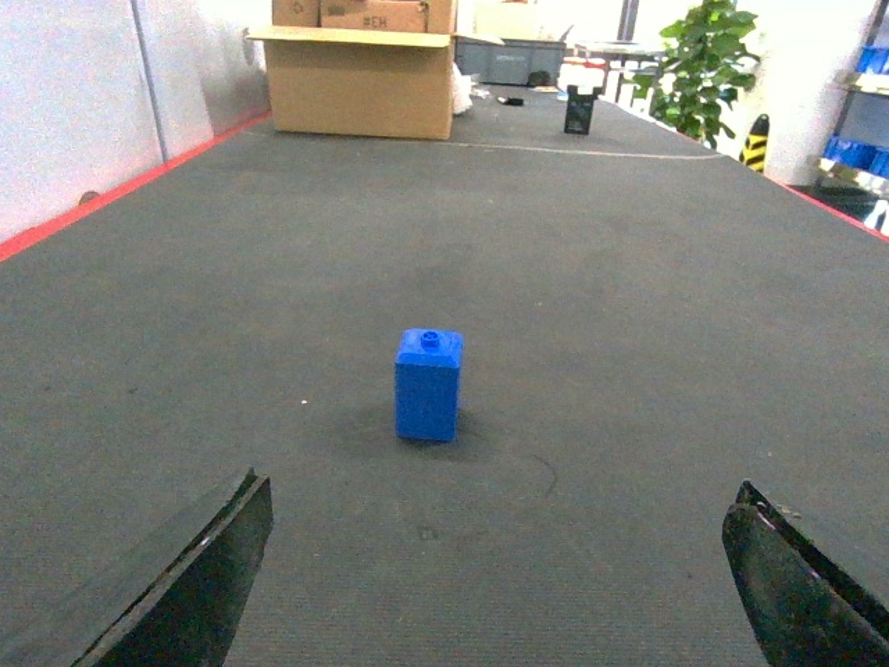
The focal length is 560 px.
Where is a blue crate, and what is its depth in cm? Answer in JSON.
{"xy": [431, 355], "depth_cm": 39.3}
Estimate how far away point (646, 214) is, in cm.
97.4
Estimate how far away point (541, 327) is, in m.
0.59
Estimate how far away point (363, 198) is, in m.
0.98
